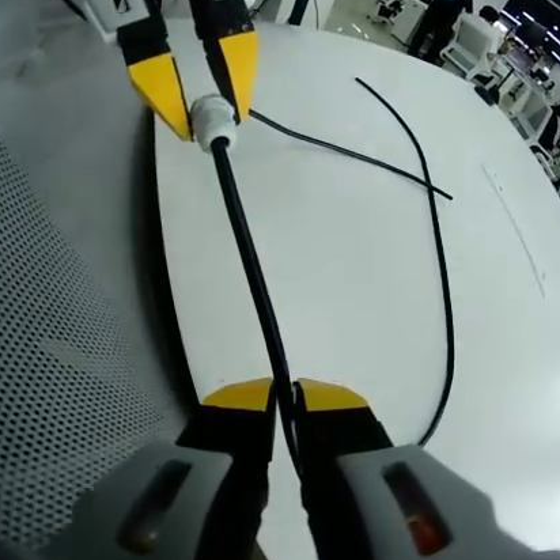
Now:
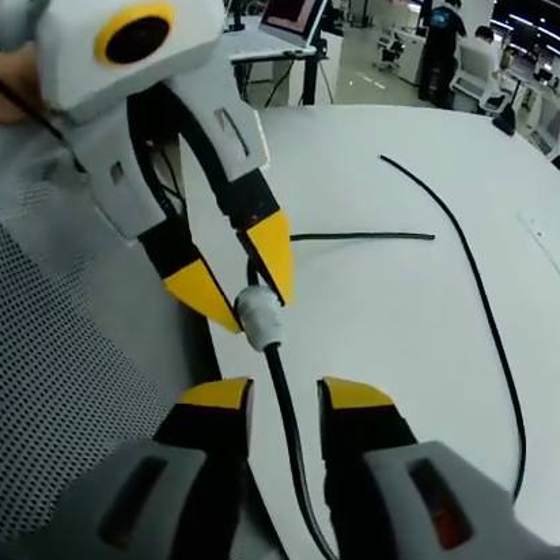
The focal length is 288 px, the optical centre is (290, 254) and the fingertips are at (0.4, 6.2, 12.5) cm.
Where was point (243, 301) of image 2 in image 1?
[200, 103]
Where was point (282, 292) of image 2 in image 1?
[239, 106]
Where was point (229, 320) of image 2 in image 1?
[182, 122]
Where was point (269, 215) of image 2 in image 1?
[244, 32]
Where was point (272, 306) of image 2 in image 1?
[227, 110]
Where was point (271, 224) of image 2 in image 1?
[243, 41]
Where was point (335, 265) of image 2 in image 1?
[294, 159]
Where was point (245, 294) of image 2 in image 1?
[203, 99]
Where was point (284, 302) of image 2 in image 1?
[240, 120]
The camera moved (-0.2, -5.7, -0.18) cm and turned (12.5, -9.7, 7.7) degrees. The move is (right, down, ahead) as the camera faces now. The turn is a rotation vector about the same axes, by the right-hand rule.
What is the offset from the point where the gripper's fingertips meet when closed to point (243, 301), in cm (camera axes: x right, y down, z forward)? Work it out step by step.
Same point in image 1: (200, 103)
Lens distortion: too large to triangulate
Estimated depth: about 13.7 cm
Right of the camera = (x - centre x) * depth / focal length = (243 - 290) * 13.7 / 288 = -2.2 cm
Down from the camera = (y - centre y) * depth / focal length = (301 - 254) * 13.7 / 288 = 2.2 cm
Offset = (right, down, depth) - fingertips = (-2.2, 2.2, 13.7) - (0.4, 6.2, 12.5) = (-2.6, -4.0, 1.2) cm
Between the fingers? no
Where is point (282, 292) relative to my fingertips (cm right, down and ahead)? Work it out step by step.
Same point in image 1: (239, 106)
Lens distortion: too large to triangulate
Estimated depth: about 14.1 cm
Right of the camera = (x - centre x) * depth / focal length = (282 - 290) * 14.1 / 288 = -0.4 cm
Down from the camera = (y - centre y) * depth / focal length = (292 - 254) * 14.1 / 288 = 1.9 cm
Offset = (right, down, depth) - fingertips = (-0.4, 1.9, 14.1) - (0.4, 6.2, 12.5) = (-0.8, -4.3, 1.6) cm
Between the fingers? no
